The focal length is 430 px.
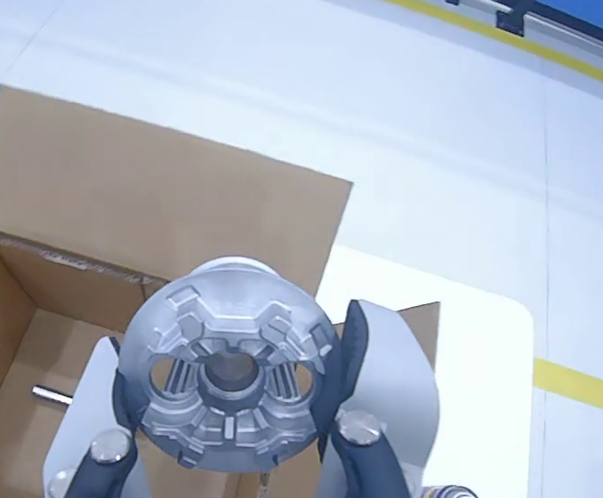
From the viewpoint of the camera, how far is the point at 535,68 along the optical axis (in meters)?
2.090

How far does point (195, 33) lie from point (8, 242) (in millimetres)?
1615

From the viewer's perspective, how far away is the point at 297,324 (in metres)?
0.103

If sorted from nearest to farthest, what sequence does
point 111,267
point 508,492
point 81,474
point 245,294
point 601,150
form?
point 81,474, point 245,294, point 111,267, point 508,492, point 601,150

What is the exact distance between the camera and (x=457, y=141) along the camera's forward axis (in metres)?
1.734

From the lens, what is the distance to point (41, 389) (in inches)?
16.32

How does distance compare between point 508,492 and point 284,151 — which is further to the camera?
point 284,151

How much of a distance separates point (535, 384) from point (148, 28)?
182.0 centimetres

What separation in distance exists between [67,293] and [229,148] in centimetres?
22.9

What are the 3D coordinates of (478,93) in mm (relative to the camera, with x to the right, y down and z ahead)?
(699, -607, 1911)

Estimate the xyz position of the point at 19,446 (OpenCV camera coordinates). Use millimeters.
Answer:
(-298, 208, 389)

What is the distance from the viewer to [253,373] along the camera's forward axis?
0.110 meters

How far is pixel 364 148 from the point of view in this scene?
161.0 centimetres

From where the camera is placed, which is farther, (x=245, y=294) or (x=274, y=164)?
(x=274, y=164)

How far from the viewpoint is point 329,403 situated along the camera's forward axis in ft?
0.331

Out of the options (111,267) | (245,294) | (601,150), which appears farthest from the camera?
(601,150)

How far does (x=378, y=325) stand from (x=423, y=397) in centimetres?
2.0

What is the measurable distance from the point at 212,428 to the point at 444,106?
1.897 m

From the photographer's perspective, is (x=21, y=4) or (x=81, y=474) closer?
(x=81, y=474)

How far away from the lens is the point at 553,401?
1.247 m

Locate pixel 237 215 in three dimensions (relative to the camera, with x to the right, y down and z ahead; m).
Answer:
(-0.057, -0.023, 0.361)

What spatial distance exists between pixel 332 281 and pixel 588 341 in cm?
121.6

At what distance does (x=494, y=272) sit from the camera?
57.03 inches
